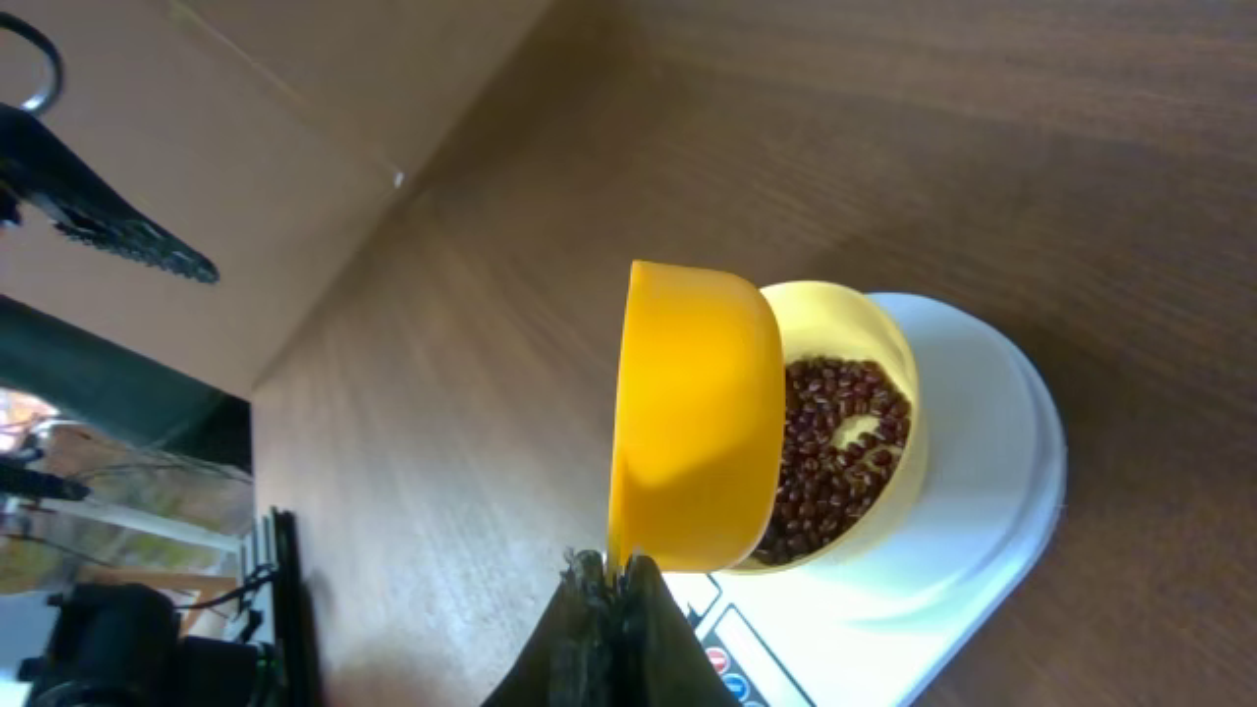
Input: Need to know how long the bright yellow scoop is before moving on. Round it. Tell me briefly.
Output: About 6 centimeters.
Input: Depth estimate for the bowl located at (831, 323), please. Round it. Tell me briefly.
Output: Estimated at 27 centimeters.
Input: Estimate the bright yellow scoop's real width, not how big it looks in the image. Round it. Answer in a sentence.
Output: I'd put it at 3 centimeters.
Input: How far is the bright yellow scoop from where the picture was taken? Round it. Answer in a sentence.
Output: That's 11 centimeters.
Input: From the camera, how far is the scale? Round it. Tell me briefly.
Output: Maybe 25 centimeters.
